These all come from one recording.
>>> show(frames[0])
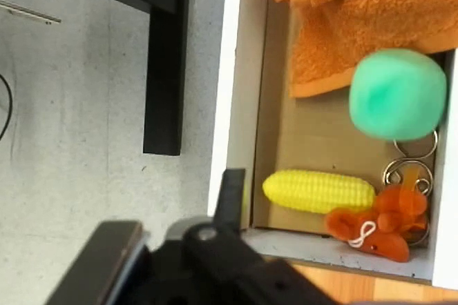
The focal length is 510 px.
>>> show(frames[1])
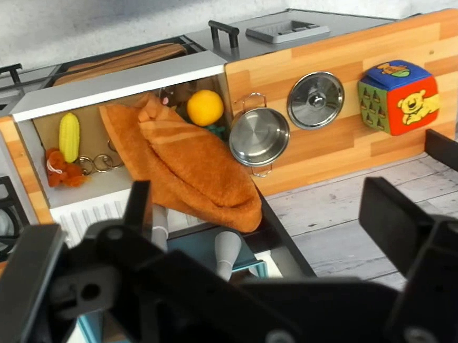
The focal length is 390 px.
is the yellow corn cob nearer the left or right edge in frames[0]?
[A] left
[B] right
B

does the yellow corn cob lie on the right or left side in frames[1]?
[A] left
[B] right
A

